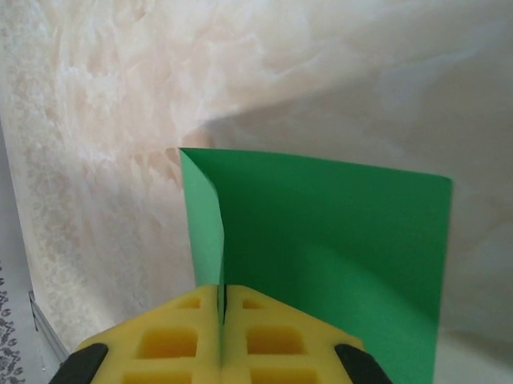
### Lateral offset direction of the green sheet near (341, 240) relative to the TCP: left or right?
right

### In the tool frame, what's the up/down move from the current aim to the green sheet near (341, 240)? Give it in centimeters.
up 0.8 centimetres

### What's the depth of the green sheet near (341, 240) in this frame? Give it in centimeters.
10.4 centimetres

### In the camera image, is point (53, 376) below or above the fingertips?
below

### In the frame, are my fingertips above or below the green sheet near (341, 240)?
below

